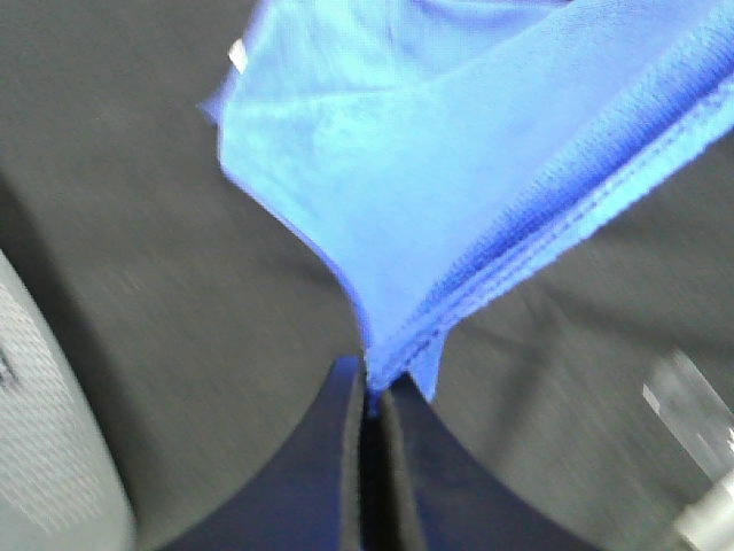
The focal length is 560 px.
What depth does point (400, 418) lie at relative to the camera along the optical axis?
90mm

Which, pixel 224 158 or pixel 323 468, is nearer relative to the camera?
pixel 323 468

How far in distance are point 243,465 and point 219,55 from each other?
13.62 inches

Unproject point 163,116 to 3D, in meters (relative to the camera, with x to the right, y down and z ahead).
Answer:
(-0.175, -0.116, 0.495)

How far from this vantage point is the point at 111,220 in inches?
18.73

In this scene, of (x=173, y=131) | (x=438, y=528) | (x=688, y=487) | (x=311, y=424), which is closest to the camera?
(x=438, y=528)

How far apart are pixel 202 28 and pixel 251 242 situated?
0.205 meters

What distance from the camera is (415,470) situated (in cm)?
7.8

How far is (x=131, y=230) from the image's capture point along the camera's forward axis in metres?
0.474

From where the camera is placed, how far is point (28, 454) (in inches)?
13.03

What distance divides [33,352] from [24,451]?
78mm

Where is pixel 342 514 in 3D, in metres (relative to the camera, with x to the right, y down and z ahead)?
(-0.003, 0.030, 0.065)

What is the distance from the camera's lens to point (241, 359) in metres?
0.448

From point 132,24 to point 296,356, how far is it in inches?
13.13

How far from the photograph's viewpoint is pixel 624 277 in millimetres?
452

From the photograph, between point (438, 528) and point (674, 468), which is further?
point (674, 468)

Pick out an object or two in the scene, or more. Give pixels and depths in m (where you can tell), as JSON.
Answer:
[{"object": "small white tag", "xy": [239, 53], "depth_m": 0.504}, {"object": "towel", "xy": [459, 172]}]

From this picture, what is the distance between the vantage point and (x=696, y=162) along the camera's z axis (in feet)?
1.541
